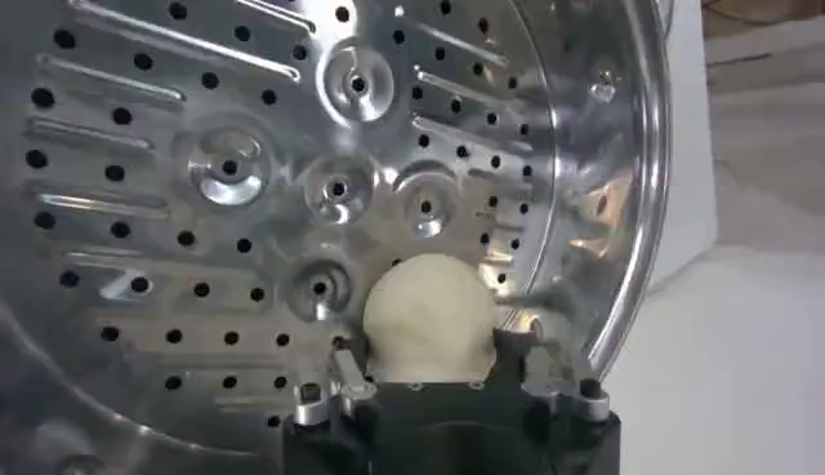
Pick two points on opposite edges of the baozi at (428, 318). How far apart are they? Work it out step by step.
True span ≈ 6.7 cm
Edge pixels: (362, 318), (495, 318)
Span in pixels = 495 − 362 = 133 px
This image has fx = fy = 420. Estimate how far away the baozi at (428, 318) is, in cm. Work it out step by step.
Distance from the camera = focal length × true span / span in pixels = 420 × 6.7 / 133 = 21.2 cm
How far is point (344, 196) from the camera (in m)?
0.211
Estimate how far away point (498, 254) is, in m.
0.258
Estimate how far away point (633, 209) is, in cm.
21.2
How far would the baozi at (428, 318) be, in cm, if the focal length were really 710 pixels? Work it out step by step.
Distance from the camera = focal length × true span / span in pixels = 710 × 6.7 / 133 = 35.8 cm
